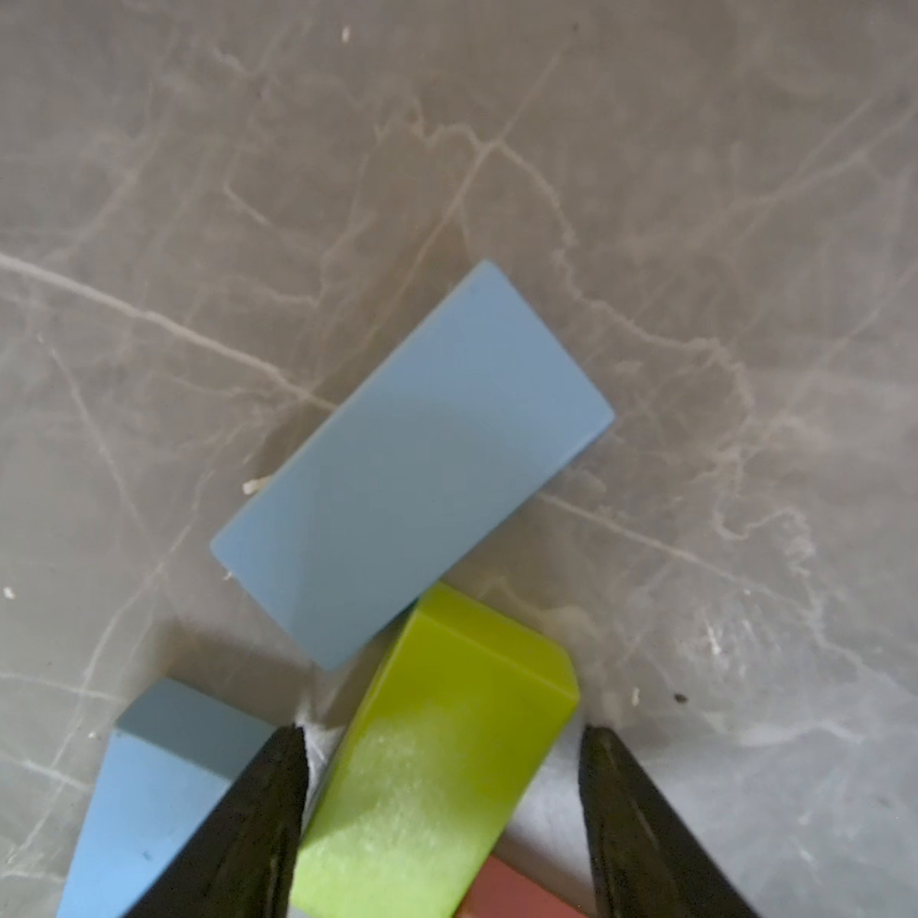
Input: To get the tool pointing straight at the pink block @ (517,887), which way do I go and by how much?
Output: 1.6 cm to the right; 2.8 cm down
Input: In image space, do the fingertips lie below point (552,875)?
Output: no
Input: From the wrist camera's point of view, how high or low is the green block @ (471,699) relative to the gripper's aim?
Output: 2.0 cm up
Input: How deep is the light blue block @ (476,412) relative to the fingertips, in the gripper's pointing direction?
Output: around 0.9 cm
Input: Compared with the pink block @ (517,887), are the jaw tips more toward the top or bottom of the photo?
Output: top
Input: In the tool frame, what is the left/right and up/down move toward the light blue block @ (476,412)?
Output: 0.6 cm to the right; 6.0 cm up
